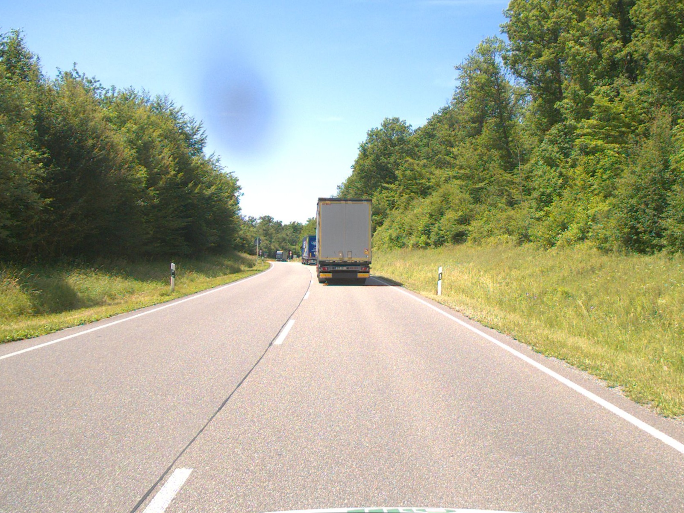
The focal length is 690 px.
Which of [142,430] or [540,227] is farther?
[540,227]

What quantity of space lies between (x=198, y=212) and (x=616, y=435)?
180 ft

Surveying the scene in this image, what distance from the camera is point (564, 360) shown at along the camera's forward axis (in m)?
10.1

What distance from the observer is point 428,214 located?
6776cm

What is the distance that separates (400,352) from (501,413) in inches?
160

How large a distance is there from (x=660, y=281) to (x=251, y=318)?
10.6m

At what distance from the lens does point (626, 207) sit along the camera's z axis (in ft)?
80.0

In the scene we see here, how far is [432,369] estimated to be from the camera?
9.12 meters

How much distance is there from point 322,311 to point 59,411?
1185cm

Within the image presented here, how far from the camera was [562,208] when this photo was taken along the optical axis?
35.3 metres

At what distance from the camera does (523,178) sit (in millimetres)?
55686

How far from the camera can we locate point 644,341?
11.5 m

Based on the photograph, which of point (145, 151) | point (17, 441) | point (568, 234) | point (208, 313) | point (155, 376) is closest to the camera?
point (17, 441)

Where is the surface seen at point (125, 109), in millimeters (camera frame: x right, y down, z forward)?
(-13347, -8647, 42957)

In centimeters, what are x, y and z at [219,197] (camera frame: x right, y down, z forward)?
(-1337, -612, 7575)

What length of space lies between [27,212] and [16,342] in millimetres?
16215

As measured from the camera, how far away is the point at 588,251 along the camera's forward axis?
27.6 meters

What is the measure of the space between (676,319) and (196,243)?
54523 millimetres

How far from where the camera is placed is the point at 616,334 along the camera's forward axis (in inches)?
504

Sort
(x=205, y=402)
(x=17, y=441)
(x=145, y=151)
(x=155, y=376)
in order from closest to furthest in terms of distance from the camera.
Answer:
(x=17, y=441) → (x=205, y=402) → (x=155, y=376) → (x=145, y=151)

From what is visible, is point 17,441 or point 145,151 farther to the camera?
point 145,151

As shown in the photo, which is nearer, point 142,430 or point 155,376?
point 142,430

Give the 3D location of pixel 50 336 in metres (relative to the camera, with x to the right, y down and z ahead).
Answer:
(-5.35, 1.40, 12.87)
